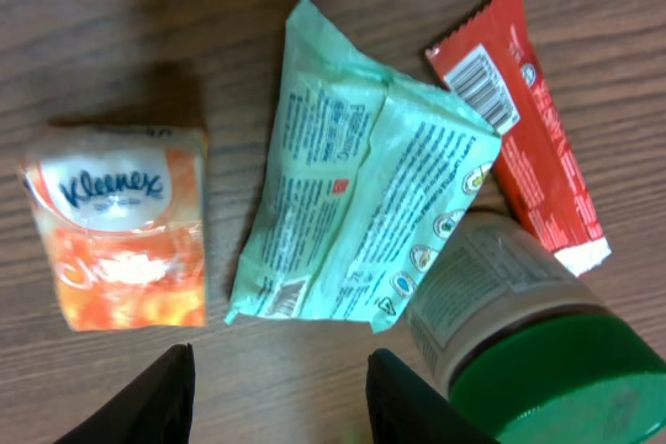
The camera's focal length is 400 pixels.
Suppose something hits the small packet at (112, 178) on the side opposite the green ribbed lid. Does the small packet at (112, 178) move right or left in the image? Right.
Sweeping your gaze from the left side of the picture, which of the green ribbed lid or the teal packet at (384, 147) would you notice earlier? The teal packet.
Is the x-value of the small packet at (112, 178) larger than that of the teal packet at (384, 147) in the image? No.
